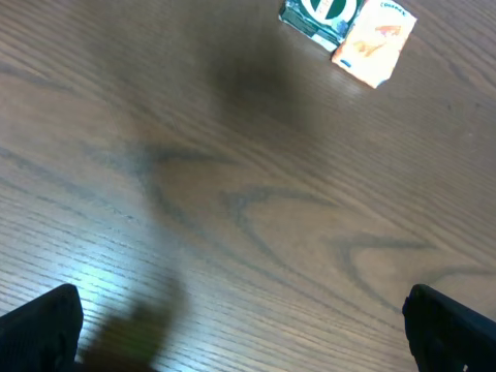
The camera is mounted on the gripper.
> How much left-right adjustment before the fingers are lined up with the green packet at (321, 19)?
2.8 inches right
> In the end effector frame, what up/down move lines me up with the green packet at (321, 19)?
3.0 inches up
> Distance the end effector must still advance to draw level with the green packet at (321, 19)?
10.1 inches
